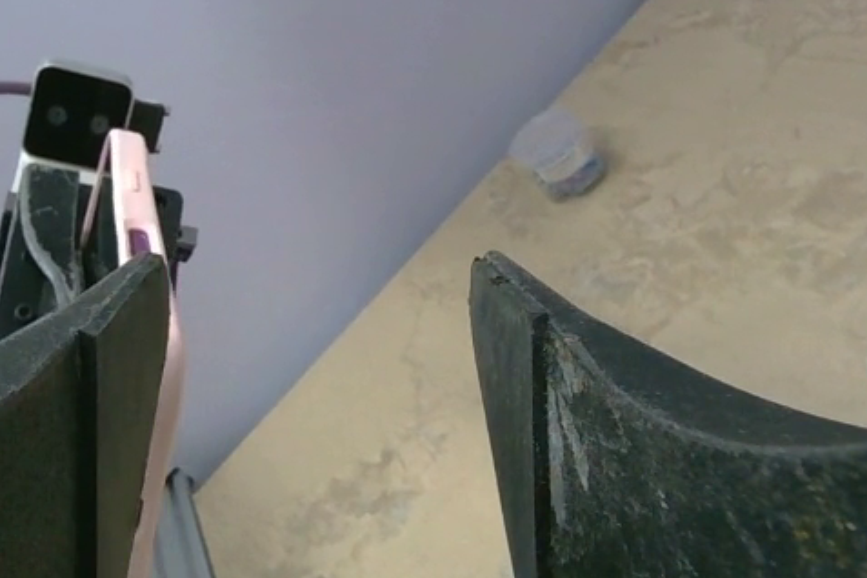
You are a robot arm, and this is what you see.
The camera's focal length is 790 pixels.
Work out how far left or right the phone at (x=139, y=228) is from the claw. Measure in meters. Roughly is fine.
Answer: Left: 0.05 m
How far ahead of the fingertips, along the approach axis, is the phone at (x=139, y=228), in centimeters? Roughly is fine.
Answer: 4 cm
